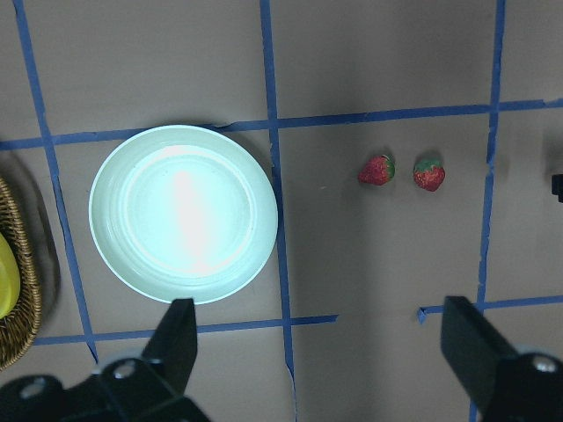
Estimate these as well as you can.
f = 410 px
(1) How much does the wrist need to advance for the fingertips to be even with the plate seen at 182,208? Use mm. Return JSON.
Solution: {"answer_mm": 289}
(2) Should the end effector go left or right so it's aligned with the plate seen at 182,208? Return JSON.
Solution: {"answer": "left"}
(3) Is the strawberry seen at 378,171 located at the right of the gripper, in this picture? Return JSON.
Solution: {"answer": true}
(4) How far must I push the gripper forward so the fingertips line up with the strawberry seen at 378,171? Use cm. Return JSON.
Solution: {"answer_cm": 28.0}
